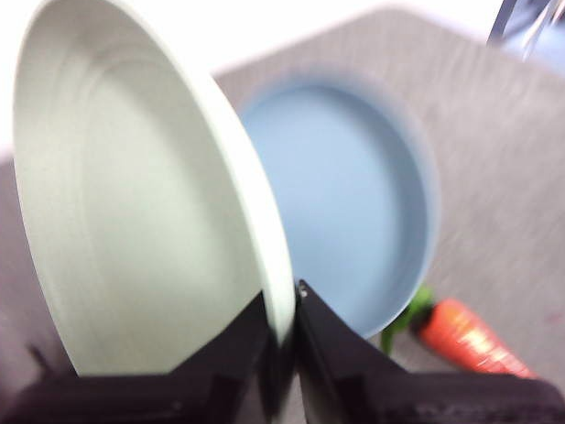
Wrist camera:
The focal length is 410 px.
**Please compute the straight-line distance between the plate seen at x=144, y=220 and the surface at x=530, y=172. Use cm. No need to be exact. Leave out the unit.**
52

**What's farther from the viewpoint: the plate seen at x=144, y=220 or the surface at x=24, y=288?**
surface at x=24, y=288

**I'd like the distance from the camera to the surface at x=63, y=200. Use cm. No need to be exact. Leave out the unit.**
21

**For this image, is the camera closer to the surface at x=226, y=300 or not, when compared with the surface at x=401, y=207? Reply YES or NO.**
YES

